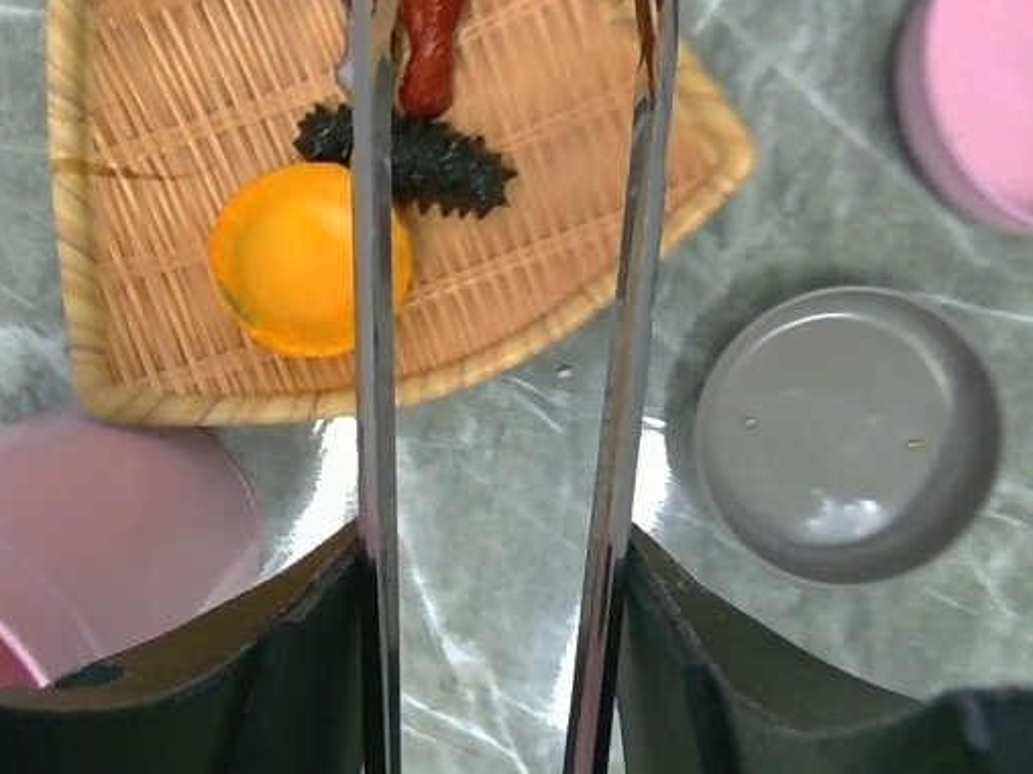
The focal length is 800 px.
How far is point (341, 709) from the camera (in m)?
0.110
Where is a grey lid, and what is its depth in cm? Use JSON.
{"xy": [850, 432], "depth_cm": 31.3}
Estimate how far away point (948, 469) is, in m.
0.306
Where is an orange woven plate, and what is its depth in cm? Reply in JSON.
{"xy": [166, 88], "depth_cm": 26.0}
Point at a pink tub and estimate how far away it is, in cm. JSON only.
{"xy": [27, 557], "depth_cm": 16.3}
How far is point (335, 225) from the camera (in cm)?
25.9
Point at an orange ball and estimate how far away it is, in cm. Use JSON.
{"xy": [306, 259], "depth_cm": 25.8}
